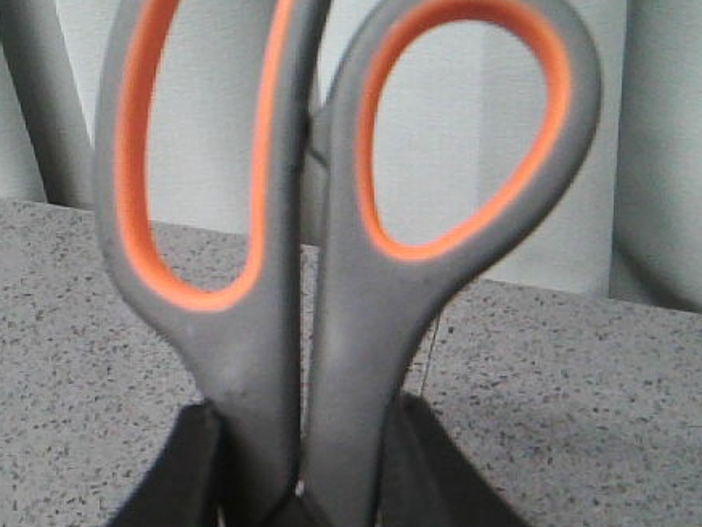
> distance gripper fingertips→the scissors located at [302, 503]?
~0.01 meters
